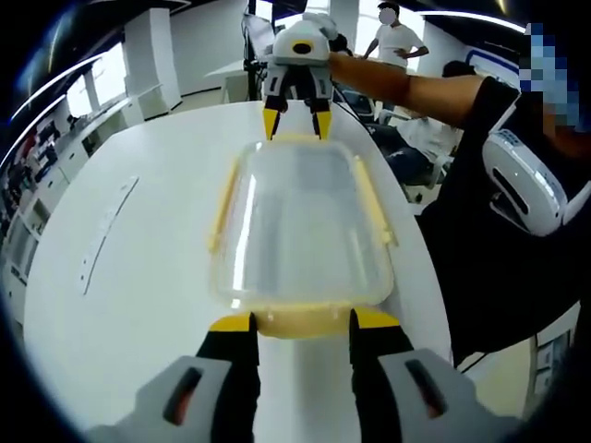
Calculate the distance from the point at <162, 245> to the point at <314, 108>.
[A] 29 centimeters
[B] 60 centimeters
[A]
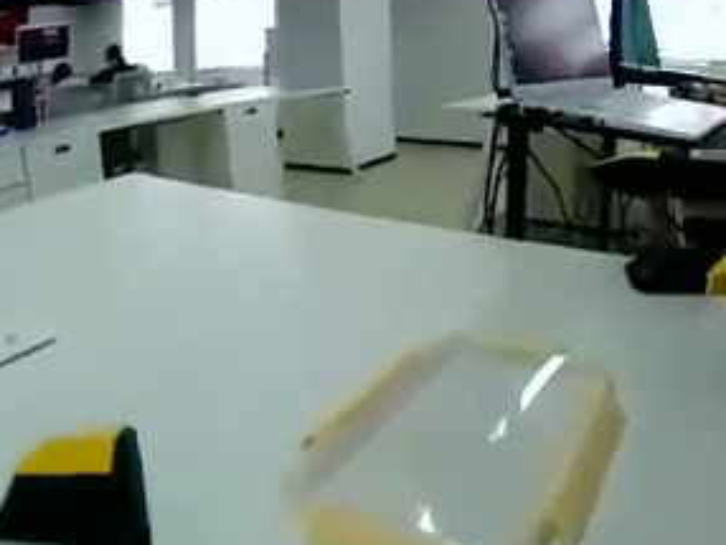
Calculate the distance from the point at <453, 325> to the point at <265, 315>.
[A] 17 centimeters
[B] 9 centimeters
[A]
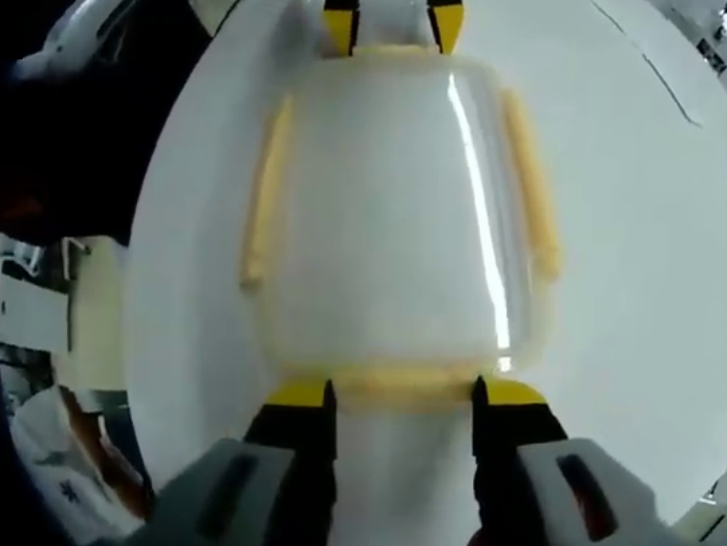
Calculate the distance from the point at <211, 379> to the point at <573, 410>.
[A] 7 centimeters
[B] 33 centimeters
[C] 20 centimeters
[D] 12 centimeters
[C]
